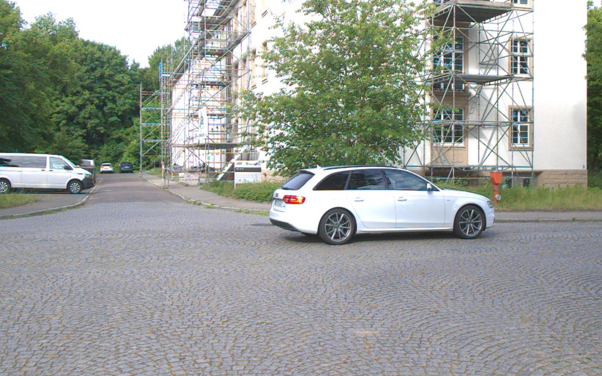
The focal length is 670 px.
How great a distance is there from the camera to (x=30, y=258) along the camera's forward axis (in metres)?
10.8

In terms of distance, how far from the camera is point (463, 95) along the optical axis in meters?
33.8

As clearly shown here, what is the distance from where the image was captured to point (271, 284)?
8432 millimetres

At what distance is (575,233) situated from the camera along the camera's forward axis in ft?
45.8

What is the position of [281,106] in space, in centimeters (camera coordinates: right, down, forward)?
(-70, -292, 2499)

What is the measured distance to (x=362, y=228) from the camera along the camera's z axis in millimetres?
12589

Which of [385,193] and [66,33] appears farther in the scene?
[66,33]

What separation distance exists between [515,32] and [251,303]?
26.9 m

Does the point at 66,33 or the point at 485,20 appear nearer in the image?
the point at 485,20

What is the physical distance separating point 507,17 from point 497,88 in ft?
11.8

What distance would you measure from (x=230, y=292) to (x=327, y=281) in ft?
4.65

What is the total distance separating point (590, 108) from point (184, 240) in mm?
38257

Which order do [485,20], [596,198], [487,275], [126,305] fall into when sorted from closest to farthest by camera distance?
[126,305] → [487,275] → [596,198] → [485,20]

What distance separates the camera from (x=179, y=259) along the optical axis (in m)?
10.6

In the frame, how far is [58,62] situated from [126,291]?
60.4 meters

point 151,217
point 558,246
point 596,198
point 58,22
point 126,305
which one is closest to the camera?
point 126,305

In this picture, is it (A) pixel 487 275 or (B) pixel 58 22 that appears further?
(B) pixel 58 22

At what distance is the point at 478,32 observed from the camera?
111 ft

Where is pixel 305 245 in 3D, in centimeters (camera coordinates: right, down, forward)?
(8, 99, 1232)

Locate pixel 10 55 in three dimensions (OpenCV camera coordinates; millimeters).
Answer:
(-25795, -11279, 60517)

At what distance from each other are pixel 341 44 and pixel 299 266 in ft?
58.6

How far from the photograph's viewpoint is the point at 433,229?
13.1m

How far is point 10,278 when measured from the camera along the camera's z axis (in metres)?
8.79
